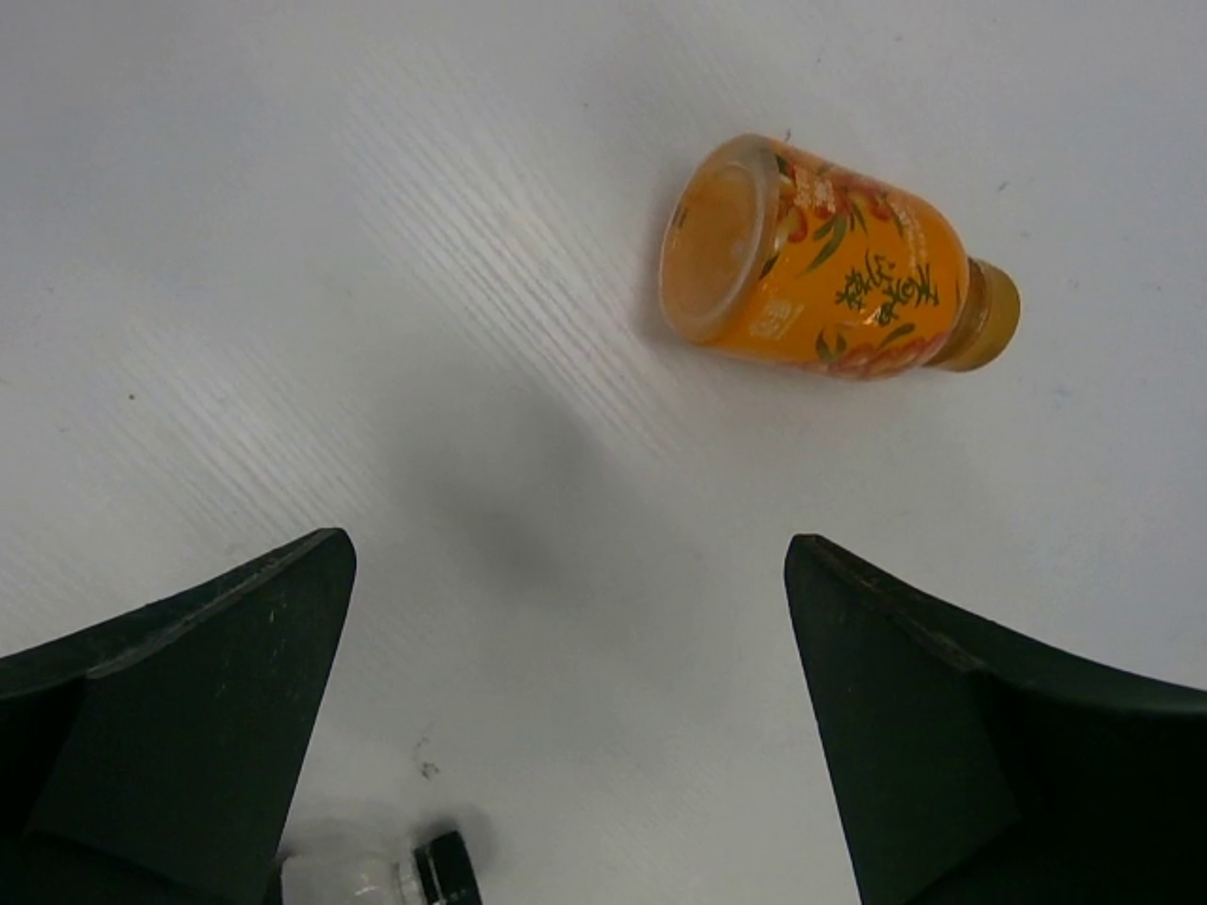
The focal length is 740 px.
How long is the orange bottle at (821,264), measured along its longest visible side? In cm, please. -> Approximately 12.2 centimeters.
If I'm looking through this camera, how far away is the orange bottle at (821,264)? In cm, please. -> Roughly 19.8 centimeters.
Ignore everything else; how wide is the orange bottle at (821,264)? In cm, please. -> My estimate is 5.8 centimeters.
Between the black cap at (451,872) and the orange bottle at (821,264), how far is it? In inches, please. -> Just about 9.3 inches.
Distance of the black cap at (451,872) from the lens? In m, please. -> About 0.260 meters.
